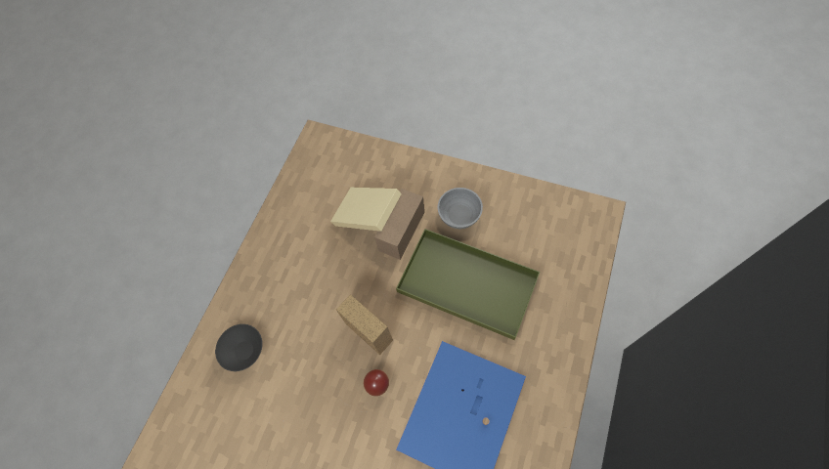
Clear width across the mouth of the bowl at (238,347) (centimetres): 8.0
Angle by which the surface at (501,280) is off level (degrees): 0
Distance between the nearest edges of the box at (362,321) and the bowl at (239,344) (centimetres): 14.3
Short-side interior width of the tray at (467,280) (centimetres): 12.6
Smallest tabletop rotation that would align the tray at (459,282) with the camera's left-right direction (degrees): 24
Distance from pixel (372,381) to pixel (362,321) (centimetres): 9.9
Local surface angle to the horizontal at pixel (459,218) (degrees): 0
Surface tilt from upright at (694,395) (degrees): 0
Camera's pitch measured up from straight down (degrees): 26
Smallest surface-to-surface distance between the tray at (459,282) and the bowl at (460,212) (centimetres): 2.0
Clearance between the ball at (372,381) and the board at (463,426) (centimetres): 5.2
